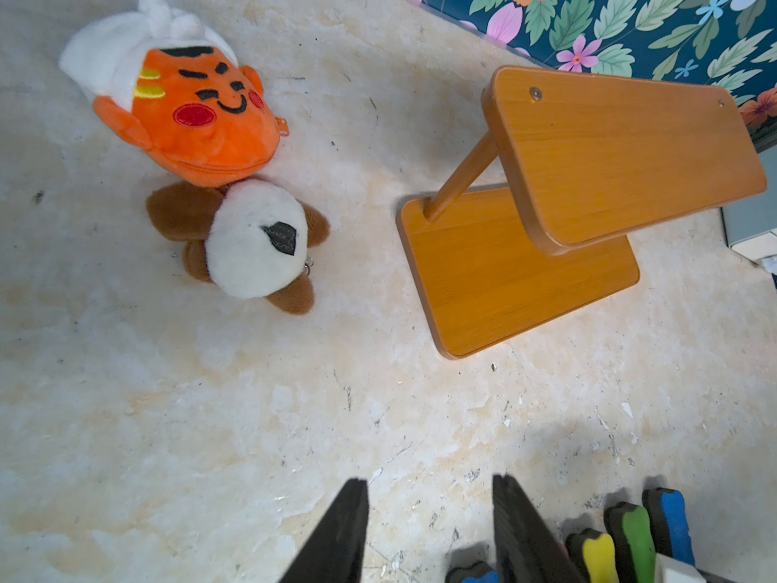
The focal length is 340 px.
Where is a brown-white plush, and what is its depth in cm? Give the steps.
Pixel: (257, 244)
Endpoints: (219, 286), (252, 179)
Size in the image = sqrt((252 - 219)^2 + (286 - 179)^2) = 112 px
Real size ≈ 6.7 cm
Depth = focal length * real size / size in the image = 340 * 6.7 / 112 = 20.3 cm
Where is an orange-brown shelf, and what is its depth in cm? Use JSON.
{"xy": [622, 156], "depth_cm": 20.5}
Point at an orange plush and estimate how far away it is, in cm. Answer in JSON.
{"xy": [194, 114], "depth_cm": 18.7}
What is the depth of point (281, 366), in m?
0.23
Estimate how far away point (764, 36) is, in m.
0.47
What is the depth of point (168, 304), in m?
0.21
